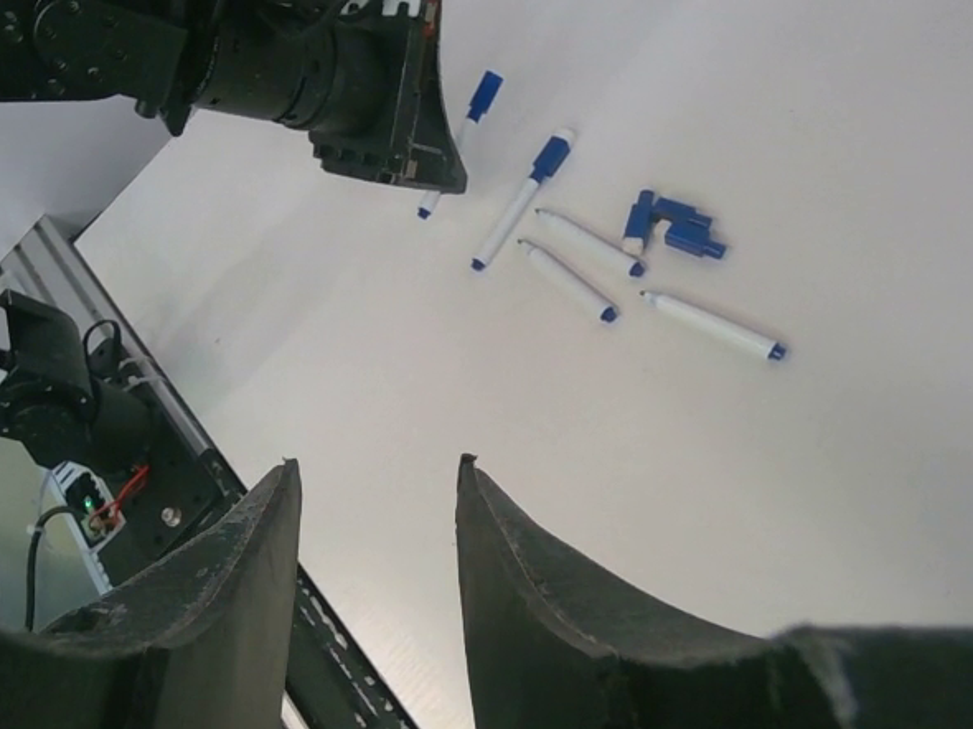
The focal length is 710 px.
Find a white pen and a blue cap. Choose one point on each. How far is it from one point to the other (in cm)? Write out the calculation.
White pen: pixel (696, 317), depth ≈ 39.9 cm
Blue cap: pixel (488, 89), depth ≈ 51.9 cm
Offset in the image plane ≈ 20.6 cm
Depth offset = 51.9 − 39.9 = 12.0 cm
Total distance = √(offset in the image plane² + depth offset²) = √(20.6² + 12.0²) = 23.8 cm
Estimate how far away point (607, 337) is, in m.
0.422
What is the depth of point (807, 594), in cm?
33.4
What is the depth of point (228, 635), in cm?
7.5
